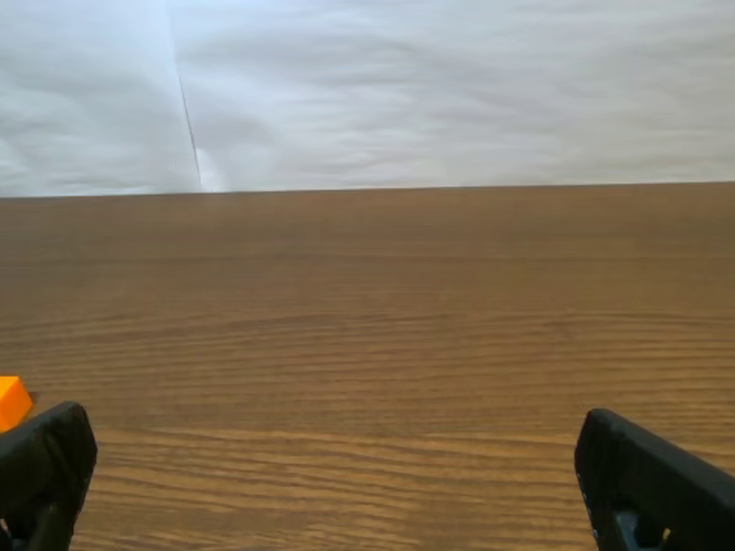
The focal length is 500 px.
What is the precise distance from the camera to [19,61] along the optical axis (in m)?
0.554

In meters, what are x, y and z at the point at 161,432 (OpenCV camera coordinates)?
(-0.132, 0.101, 0.312)

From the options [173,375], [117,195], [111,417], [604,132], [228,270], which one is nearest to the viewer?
[111,417]

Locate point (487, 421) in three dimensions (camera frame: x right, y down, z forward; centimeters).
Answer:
(7.5, 9.2, 32.0)

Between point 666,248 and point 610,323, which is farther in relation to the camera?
point 666,248

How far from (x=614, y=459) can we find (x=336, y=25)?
53.8 cm

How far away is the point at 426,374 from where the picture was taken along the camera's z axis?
1.170 feet

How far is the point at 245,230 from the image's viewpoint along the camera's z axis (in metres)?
0.545

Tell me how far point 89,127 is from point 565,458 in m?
0.618

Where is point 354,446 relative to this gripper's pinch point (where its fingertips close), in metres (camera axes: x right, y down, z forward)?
(-0.002, 0.072, 0.205)

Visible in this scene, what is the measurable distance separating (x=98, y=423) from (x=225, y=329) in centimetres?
11.7

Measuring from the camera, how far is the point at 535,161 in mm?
610

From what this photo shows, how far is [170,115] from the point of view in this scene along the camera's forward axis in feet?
1.919

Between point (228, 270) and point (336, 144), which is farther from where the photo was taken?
point (336, 144)

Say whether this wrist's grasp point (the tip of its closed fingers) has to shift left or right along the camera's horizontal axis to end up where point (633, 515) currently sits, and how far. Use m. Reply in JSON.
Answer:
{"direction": "right", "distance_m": 0.051}

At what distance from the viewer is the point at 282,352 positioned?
0.377 meters

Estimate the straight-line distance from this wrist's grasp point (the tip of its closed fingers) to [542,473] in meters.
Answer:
0.230

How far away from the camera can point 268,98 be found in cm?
57.3

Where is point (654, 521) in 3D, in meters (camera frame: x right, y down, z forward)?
(0.044, 0.038, 0.079)

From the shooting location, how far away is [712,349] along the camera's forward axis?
0.374 meters

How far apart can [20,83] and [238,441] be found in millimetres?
538

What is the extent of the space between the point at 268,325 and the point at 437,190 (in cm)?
30.9

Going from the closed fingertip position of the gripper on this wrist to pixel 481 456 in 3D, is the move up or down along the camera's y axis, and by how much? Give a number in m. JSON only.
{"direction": "down", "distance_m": 0.075}

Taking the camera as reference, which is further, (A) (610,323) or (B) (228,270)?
(B) (228,270)

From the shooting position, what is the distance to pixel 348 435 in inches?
12.22

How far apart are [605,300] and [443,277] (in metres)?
0.133

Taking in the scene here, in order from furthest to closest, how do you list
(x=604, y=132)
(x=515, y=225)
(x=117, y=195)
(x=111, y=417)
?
(x=117, y=195) > (x=604, y=132) > (x=515, y=225) > (x=111, y=417)
